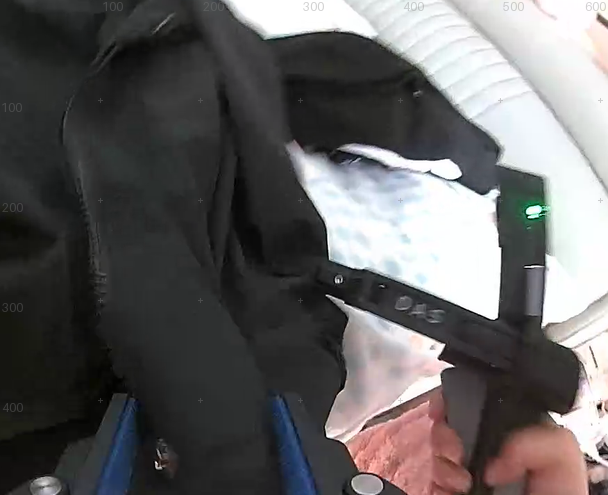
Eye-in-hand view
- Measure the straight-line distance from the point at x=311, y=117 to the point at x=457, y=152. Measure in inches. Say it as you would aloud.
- Nine inches
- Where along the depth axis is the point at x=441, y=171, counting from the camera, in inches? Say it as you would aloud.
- Twenty-two inches
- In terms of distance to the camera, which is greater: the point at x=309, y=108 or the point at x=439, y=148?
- The point at x=439, y=148
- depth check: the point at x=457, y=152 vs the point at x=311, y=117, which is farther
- The point at x=457, y=152
